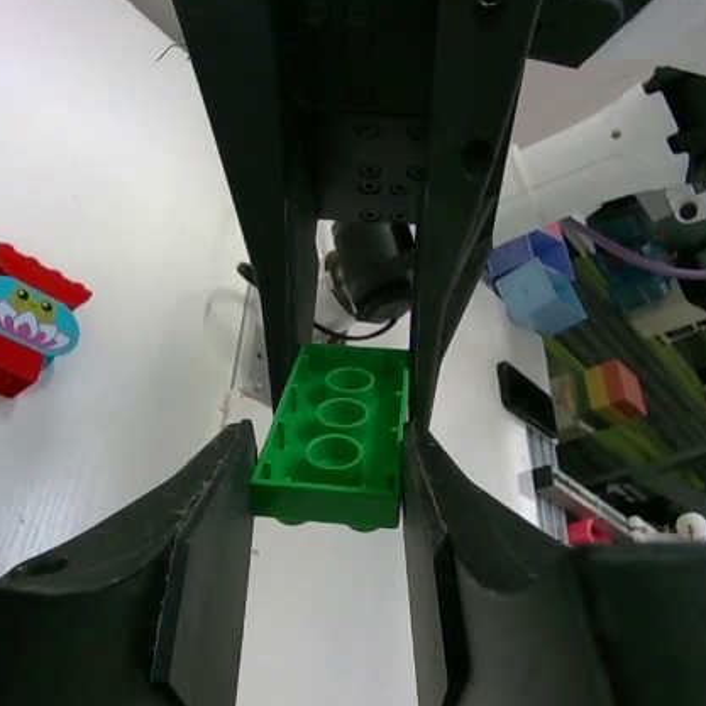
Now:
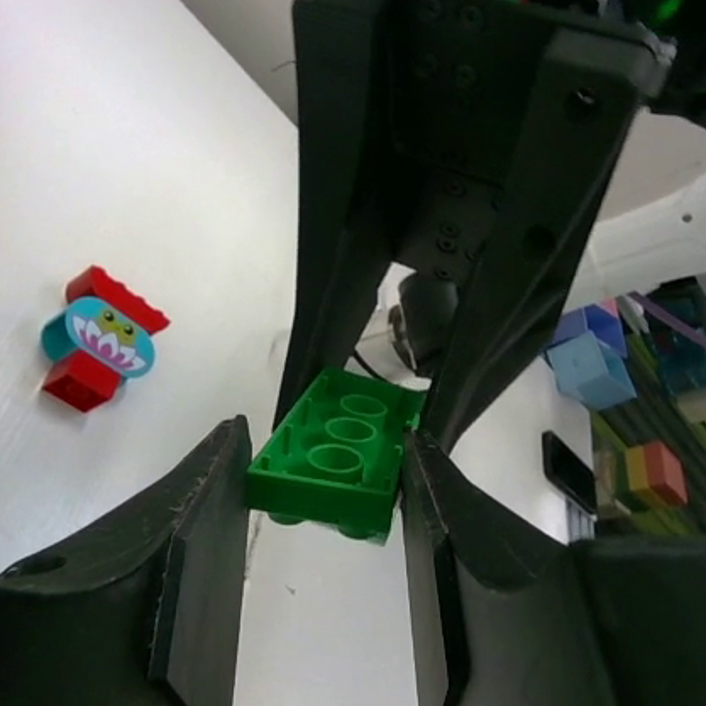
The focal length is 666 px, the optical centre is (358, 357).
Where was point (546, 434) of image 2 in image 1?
[500, 364]
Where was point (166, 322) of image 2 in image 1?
[88, 294]
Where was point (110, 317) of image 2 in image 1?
[25, 295]
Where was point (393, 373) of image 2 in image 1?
[336, 321]
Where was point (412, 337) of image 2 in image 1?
[349, 281]
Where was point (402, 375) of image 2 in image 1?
[344, 321]
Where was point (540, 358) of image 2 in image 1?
[489, 286]
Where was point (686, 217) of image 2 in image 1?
[615, 133]
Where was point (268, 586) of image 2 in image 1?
hidden
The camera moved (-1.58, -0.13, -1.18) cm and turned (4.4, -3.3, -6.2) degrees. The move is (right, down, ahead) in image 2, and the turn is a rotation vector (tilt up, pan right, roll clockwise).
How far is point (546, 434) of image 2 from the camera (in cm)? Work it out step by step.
Match in image 1: (500, 364)
Lens distortion: small
Corrected for the turn = (500, 364) rotated by (-4.4, 3.3, 6.2) degrees = (537, 433)
Disparity in x = 537 - 546 = -9 px, too small to triangulate
Estimated depth ~ 92.9 cm
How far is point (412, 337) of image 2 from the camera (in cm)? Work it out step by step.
Match in image 1: (349, 281)
Lens distortion: small
Corrected for the turn = (349, 281) rotated by (-4.4, 3.3, 6.2) degrees = (393, 334)
Disparity in x = 393 - 412 = -19 px
Pixels from centre = 393 - 358 = 35 px
Depth = (focal length * move right - pixels from centre * move ahead) / disparity = (666 * (-1.58) - 35 * (-1.18)) / (-19) = (-1052.28 - (-41.3)) / (-19) = -1010.98 / (-19) = 53.2 cm
